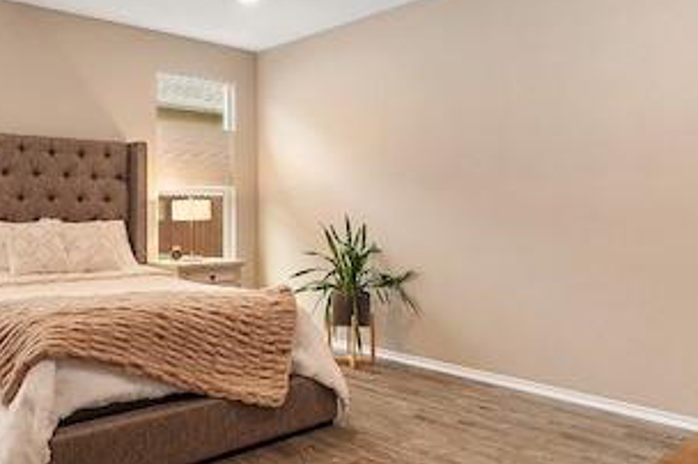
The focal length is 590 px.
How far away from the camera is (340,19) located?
16.6ft

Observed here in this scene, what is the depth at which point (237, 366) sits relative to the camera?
2.83 m

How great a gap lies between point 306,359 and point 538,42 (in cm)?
259

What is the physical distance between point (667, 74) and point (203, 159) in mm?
3447

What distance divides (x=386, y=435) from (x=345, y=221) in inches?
87.7

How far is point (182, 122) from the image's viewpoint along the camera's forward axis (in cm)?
521

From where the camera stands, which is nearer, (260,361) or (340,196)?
(260,361)

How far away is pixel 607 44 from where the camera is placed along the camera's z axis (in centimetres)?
400

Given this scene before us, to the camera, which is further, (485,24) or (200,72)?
(200,72)

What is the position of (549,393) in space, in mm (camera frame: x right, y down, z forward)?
(1187, 1022, 4211)

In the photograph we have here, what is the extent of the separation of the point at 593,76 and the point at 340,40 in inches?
80.4

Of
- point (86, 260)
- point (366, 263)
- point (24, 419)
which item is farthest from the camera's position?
point (366, 263)

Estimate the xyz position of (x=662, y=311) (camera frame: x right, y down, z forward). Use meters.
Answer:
(1.65, 0.44, 3.85)

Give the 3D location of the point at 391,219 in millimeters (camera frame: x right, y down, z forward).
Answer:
(268, -105, 4928)

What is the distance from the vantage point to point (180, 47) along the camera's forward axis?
5171 mm

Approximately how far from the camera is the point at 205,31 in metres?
5.08

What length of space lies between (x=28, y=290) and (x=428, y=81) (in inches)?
127

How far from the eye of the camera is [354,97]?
5.13 meters

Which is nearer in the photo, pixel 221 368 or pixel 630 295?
pixel 221 368

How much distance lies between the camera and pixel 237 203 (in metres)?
5.75

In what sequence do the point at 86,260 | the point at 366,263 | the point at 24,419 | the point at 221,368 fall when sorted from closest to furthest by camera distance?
the point at 24,419, the point at 221,368, the point at 86,260, the point at 366,263

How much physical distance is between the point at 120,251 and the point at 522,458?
2818 millimetres

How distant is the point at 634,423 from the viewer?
12.5ft
